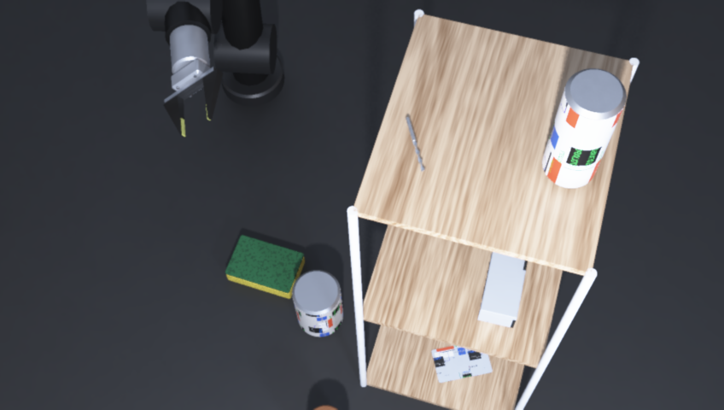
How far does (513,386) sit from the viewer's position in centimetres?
142.3

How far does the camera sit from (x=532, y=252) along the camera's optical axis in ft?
2.851

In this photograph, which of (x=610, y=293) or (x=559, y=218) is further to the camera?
(x=610, y=293)

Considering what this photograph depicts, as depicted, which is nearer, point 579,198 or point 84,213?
point 579,198

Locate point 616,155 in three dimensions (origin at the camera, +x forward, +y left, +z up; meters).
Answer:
(1.614, -0.449, 0.087)

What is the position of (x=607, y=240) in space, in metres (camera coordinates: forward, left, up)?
(1.542, -0.413, -0.060)

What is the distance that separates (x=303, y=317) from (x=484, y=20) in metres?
0.709

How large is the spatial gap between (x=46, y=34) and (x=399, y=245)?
0.939 meters

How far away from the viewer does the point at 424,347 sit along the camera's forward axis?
4.772 ft

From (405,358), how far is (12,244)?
0.695m

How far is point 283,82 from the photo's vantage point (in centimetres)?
168.2

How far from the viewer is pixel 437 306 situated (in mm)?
1166

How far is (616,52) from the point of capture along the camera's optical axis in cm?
171.4

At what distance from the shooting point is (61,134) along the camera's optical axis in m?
1.657

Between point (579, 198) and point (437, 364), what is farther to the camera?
point (437, 364)

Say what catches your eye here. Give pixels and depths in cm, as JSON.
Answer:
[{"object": "can", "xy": [318, 302], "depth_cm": 138.4}, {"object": "card", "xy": [459, 363], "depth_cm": 144.1}]

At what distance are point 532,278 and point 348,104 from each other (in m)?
0.616

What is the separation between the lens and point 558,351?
145.7 centimetres
